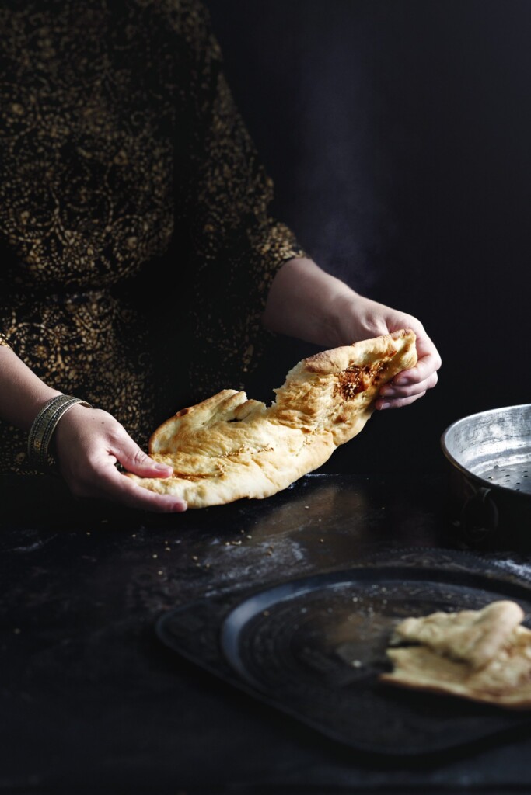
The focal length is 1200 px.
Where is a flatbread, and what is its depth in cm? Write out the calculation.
Position in the image: (279, 429)
Edge pixels: (151, 489), (416, 351)
Apparent span = √((416 − 151)² + (489 − 351)²) = 299 px
True span ≈ 27.6 cm
Distance = focal length × true span / apparent span = 1200 × 27.6 / 299 = 110.8 cm
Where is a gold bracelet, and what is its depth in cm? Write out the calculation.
Position in the image: (47, 428)
Edge pixels: (29, 463), (66, 395)
Apparent span = √((66 − 29)² + (463 − 395)²) = 77 px
True span ≈ 6.8 cm
Distance = focal length × true span / apparent span = 1200 × 6.8 / 77 = 106.0 cm
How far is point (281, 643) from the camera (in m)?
0.842
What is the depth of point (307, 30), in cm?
140.4
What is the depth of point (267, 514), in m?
1.041
